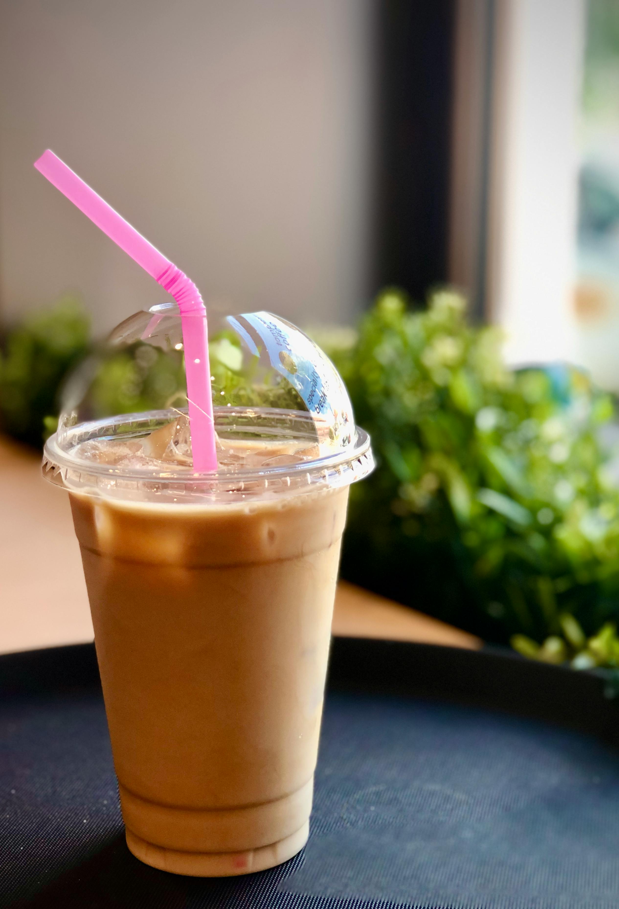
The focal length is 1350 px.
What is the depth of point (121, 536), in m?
0.396
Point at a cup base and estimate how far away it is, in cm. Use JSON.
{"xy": [216, 859], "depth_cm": 41.6}
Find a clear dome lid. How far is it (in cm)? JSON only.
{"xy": [248, 409], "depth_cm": 42.9}
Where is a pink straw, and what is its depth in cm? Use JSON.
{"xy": [171, 285], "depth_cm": 39.9}
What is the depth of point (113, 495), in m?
0.395
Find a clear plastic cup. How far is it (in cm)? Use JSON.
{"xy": [212, 582], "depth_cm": 39.2}
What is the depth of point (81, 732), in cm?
50.4
